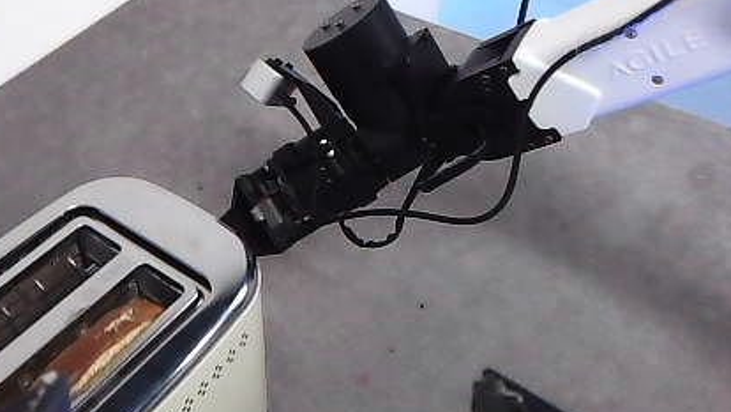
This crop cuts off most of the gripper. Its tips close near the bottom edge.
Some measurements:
> gripper to the toaster at <124, 290>: go left or go right?
a: right b: left
b
